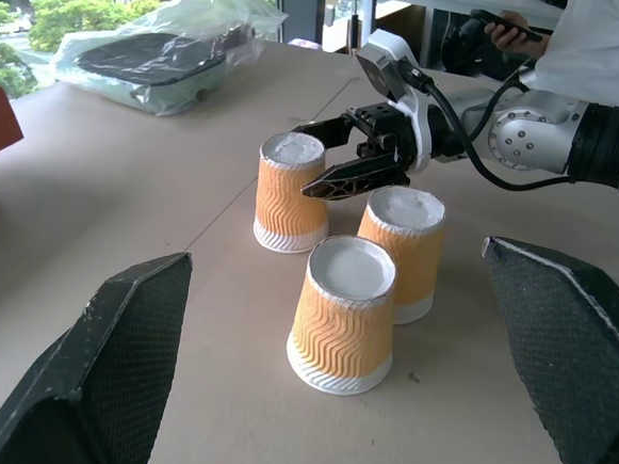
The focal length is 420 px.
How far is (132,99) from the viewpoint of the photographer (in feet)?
1.682

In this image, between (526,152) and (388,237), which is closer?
(388,237)

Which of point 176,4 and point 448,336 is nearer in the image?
point 448,336

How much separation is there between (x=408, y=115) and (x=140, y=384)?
0.974 feet

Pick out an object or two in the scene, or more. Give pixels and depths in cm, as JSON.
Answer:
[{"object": "person", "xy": [599, 27], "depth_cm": 91.8}]

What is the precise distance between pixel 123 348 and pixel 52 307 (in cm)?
28.8

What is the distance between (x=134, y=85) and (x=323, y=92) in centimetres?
25.5

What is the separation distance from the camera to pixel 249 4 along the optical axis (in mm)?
687

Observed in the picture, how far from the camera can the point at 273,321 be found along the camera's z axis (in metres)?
0.306

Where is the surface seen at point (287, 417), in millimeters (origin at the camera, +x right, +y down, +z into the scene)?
(-14, 113, 253)

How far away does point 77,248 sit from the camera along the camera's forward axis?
353 mm

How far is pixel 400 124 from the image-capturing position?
1.059 feet

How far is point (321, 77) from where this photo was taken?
2.121 feet

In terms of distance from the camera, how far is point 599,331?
2.52 inches

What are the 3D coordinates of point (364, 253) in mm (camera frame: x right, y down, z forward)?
(33, 13, 253)

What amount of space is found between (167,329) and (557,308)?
2.86 inches

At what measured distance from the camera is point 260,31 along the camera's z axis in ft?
2.239

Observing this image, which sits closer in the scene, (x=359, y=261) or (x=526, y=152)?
(x=359, y=261)
